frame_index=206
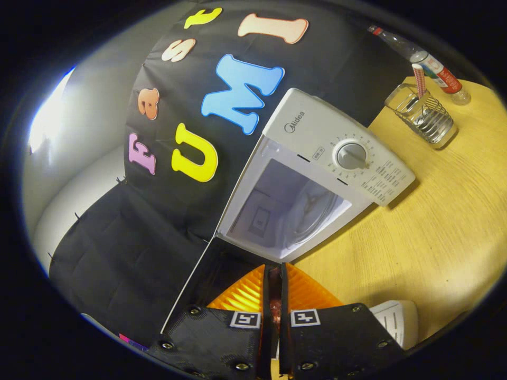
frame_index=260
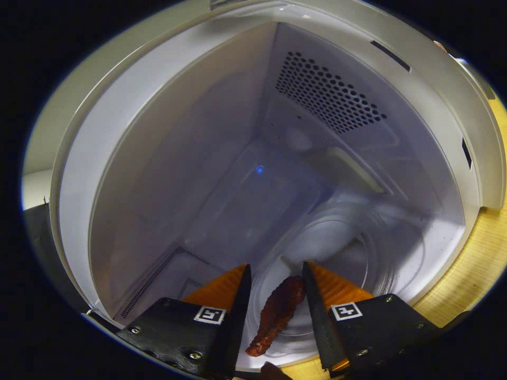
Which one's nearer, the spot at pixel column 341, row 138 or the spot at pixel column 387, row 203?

The spot at pixel column 341, row 138.

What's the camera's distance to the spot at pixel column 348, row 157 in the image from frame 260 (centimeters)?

Around 13.0 centimeters.

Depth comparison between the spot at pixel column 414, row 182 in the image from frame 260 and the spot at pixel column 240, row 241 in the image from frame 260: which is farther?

The spot at pixel column 240, row 241 in the image from frame 260.

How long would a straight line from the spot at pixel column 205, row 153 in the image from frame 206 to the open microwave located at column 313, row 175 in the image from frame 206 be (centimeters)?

Around 67.5 centimeters.

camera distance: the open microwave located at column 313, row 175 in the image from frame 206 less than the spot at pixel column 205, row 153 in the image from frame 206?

Yes.

